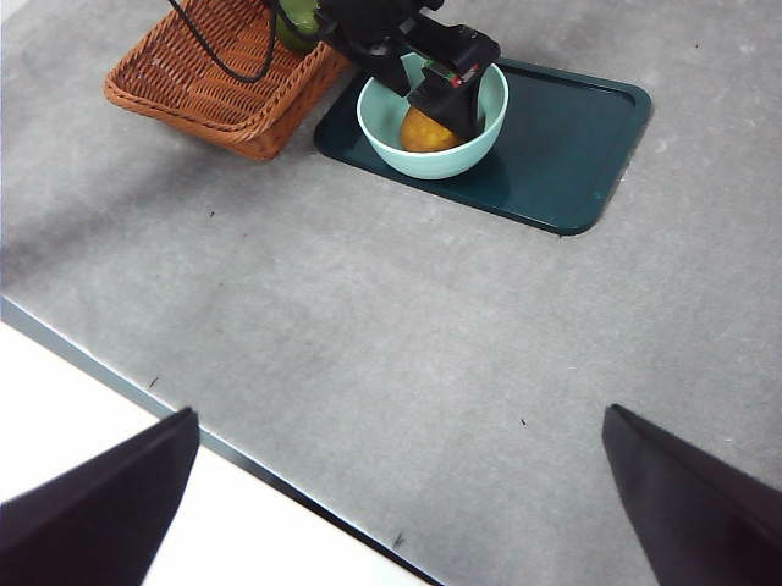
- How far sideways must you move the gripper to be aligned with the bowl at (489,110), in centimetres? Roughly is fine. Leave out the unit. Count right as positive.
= 7
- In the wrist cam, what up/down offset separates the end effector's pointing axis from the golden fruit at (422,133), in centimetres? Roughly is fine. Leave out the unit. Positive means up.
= 3
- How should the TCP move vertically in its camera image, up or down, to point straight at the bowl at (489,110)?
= up
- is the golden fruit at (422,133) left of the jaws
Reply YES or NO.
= NO
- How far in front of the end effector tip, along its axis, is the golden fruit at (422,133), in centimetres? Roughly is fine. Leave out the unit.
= 35
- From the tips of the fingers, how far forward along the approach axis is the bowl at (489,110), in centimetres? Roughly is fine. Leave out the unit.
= 36
